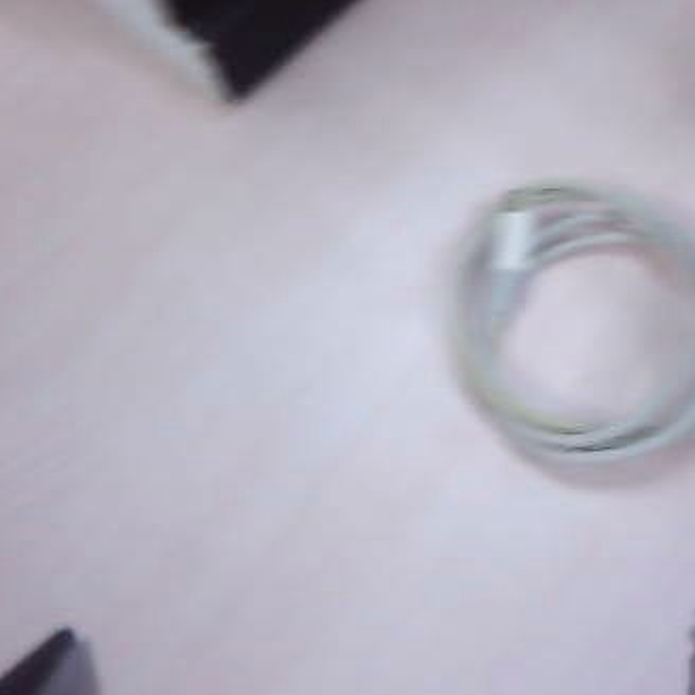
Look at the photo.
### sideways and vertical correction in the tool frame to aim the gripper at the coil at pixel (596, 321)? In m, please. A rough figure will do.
The gripper should go 0.04 metres to the right and 0.06 metres down.

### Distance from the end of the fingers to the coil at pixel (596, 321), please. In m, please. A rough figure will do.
It's 0.18 metres.

